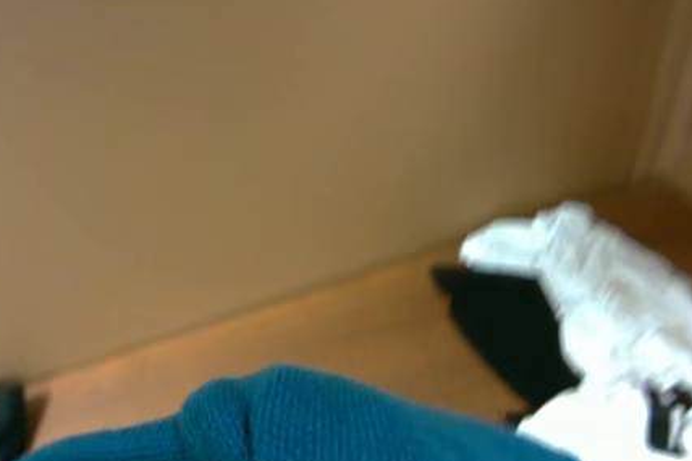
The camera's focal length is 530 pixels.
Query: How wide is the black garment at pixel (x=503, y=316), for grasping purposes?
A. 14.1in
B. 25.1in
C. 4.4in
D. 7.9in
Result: C. 4.4in
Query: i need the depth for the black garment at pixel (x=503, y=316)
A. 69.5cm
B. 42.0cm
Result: A. 69.5cm
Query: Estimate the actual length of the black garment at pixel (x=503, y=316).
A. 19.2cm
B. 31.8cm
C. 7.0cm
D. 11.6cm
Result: A. 19.2cm
